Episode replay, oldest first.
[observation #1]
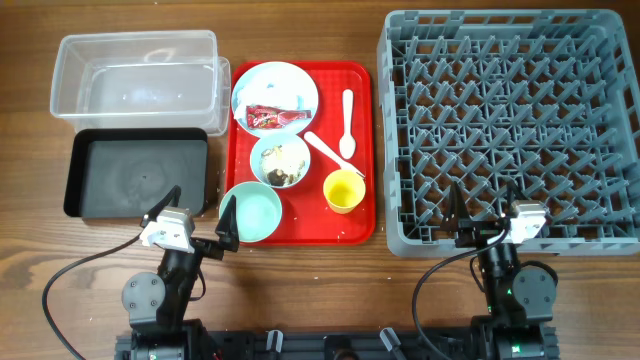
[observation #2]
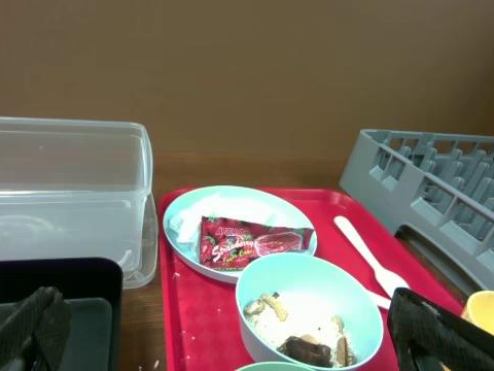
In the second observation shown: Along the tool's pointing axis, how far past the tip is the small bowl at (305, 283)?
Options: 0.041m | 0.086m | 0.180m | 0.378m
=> 0.180m
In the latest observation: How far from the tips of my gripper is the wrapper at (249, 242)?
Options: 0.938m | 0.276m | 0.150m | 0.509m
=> 0.276m
